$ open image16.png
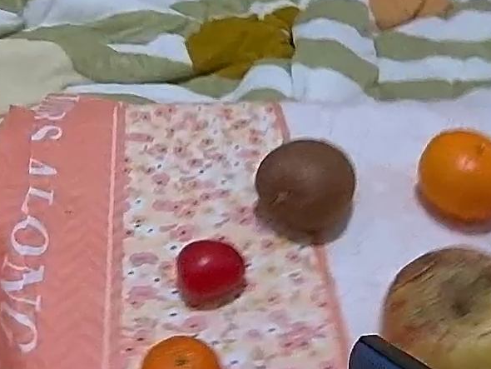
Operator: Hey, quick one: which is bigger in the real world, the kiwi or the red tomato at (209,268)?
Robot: kiwi
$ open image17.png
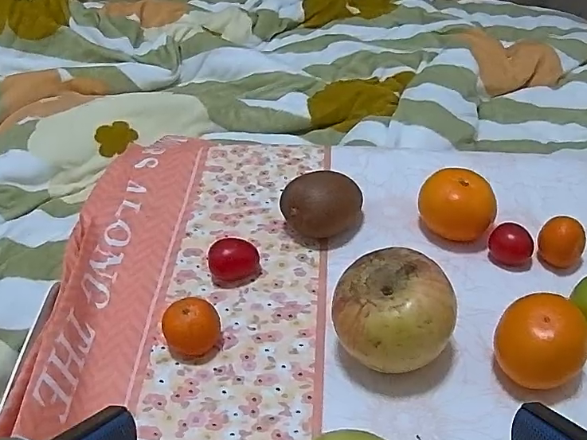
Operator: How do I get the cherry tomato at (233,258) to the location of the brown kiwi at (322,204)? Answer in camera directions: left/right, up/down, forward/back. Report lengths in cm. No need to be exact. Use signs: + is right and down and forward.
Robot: (6, -4, 2)
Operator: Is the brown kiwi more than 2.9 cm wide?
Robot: Yes
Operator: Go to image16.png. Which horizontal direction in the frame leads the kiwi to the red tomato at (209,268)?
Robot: left
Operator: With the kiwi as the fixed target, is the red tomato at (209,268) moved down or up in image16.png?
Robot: up
